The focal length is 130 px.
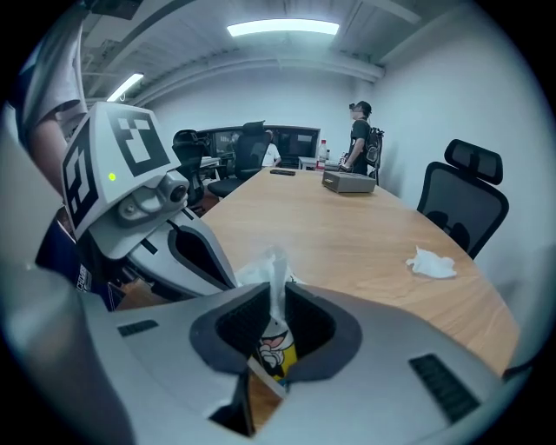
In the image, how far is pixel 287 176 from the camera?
2.410 feet

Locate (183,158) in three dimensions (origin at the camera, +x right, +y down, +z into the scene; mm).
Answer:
(-996, -657, 1150)

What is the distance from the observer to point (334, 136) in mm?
2299

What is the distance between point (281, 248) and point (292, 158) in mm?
2986

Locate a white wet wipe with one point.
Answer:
[276, 268]

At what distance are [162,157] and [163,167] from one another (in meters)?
0.011

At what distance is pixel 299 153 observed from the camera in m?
2.755

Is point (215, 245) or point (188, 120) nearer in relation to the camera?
point (215, 245)

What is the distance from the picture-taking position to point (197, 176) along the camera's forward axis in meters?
1.420

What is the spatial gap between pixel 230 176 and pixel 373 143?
1.884m

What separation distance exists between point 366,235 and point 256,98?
317.7cm

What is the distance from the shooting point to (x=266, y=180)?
2.076 ft

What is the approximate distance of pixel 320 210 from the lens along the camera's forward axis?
36.1 cm

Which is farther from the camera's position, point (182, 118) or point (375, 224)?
point (182, 118)

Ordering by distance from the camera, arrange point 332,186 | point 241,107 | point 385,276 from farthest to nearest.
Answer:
point 241,107
point 332,186
point 385,276

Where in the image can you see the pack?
[276,354]

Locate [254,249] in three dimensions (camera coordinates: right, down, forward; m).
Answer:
(-0.039, 0.050, 0.217)

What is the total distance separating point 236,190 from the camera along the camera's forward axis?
0.481m

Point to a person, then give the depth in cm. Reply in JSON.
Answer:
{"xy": [360, 139], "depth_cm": 105.0}

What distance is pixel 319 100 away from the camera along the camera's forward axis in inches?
77.19
